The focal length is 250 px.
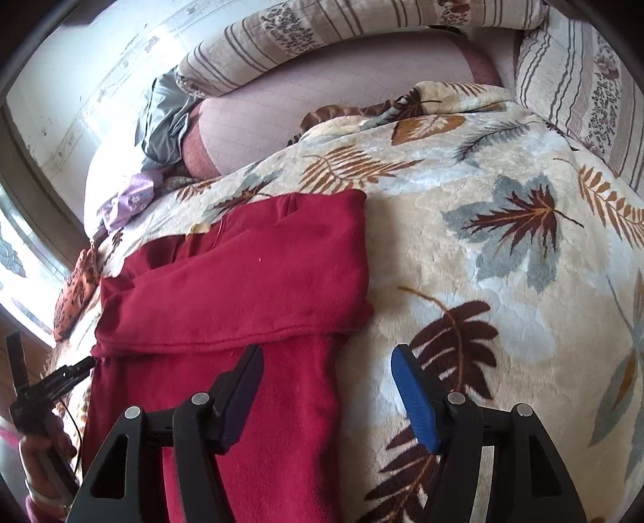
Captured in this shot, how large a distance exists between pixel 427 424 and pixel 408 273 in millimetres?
130

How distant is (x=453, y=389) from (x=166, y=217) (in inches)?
22.86

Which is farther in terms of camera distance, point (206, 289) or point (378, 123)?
point (378, 123)

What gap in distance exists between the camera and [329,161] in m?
0.333

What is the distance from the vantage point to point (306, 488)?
98 mm

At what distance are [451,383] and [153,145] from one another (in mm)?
708

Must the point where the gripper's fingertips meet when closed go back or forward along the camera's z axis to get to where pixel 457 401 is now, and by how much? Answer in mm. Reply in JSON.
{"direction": "back", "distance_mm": 59}

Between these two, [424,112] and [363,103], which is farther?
[363,103]

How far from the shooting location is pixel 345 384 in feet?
0.484

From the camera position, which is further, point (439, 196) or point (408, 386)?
point (439, 196)

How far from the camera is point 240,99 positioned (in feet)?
1.320

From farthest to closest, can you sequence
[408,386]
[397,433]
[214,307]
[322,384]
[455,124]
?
1. [455,124]
2. [214,307]
3. [322,384]
4. [397,433]
5. [408,386]

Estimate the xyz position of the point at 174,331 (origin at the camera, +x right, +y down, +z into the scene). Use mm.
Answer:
(-142, 43, 205)

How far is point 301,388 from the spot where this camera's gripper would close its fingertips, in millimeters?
36

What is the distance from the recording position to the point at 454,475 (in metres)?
0.042

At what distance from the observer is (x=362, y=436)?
4.83 inches

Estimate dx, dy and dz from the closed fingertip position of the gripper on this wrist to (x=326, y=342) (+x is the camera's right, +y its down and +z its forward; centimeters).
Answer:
(0.1, -0.1, 2.7)

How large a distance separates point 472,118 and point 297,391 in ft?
1.587

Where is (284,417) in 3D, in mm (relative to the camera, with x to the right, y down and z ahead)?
(-24, 81, 137)

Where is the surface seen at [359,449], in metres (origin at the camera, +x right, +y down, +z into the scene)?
(0.020, 0.092, 0.118)

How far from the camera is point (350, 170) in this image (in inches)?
11.61

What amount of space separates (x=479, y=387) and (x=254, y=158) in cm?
55.7

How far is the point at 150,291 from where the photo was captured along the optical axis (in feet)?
0.852

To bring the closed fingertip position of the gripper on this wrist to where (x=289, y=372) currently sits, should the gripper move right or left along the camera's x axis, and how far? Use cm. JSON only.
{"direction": "left", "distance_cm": 2.3}

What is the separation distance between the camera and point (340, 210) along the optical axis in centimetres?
21.2

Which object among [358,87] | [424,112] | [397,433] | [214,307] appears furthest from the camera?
[358,87]

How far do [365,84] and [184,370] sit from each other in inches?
21.52
